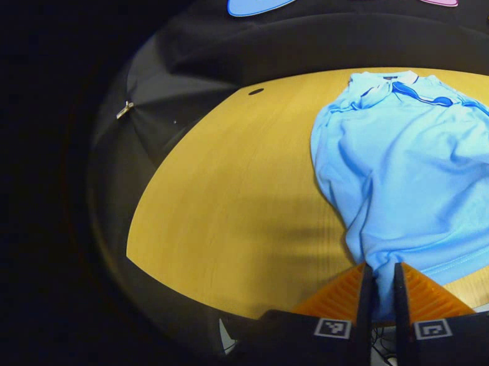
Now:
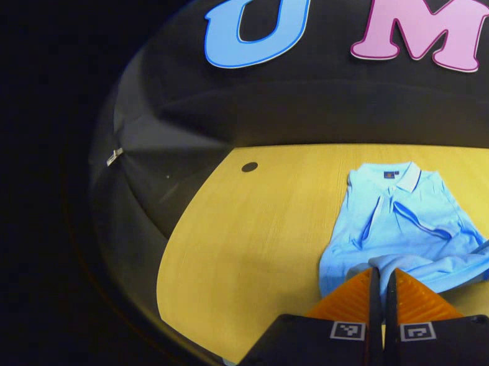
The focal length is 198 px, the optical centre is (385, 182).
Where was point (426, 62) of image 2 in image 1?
out of view
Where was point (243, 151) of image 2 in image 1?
[249, 86]
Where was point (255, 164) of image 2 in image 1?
[260, 89]
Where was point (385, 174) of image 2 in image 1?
[384, 77]
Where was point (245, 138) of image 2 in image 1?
[251, 76]
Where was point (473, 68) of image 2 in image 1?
[454, 4]
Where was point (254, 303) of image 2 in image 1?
[240, 172]
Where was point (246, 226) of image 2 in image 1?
[251, 122]
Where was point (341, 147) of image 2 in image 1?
[343, 73]
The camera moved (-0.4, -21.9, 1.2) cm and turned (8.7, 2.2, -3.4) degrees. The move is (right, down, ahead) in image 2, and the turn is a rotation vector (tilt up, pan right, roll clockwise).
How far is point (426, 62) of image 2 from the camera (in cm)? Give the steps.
Match in image 1: out of view, so can't triangulate
Depth ≈ 41.0 cm
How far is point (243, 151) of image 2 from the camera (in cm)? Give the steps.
Match in image 1: (249, 86)
Lens distortion: too large to triangulate
Depth ≈ 57.8 cm
